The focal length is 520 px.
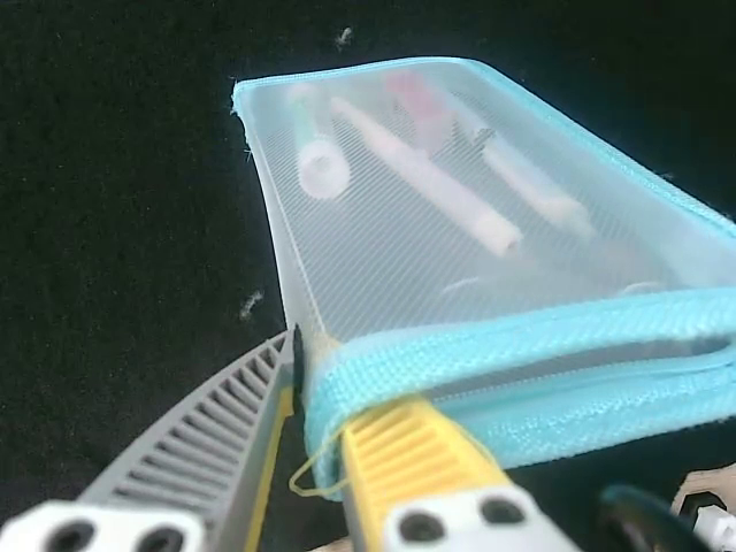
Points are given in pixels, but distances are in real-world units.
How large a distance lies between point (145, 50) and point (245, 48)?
0.177 ft

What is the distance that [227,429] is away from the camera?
94 millimetres

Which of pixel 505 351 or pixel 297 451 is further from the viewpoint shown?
pixel 297 451

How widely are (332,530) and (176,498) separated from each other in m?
0.217

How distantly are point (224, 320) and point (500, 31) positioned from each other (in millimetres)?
217

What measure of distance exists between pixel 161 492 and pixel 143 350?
0.212 meters

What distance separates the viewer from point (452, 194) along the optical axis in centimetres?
21.3

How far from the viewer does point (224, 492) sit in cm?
7.8

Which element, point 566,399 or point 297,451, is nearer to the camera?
point 566,399

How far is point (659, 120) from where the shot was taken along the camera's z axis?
0.938ft

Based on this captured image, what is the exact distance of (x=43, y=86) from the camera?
11.13 inches

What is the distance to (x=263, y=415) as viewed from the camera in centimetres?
9.9

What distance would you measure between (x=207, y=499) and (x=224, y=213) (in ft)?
0.712

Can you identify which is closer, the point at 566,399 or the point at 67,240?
the point at 566,399

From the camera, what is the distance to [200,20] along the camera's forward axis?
0.286 meters

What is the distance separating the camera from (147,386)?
27.2cm

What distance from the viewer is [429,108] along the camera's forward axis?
0.855ft

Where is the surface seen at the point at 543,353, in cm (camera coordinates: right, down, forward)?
(3.9, 1.7, 10.7)

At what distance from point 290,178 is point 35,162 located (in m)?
0.156

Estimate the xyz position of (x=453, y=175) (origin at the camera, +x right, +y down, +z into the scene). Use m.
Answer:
(0.042, -0.040, 0.223)

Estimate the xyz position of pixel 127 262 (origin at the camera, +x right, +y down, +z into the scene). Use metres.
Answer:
(-0.120, -0.003, 0.276)
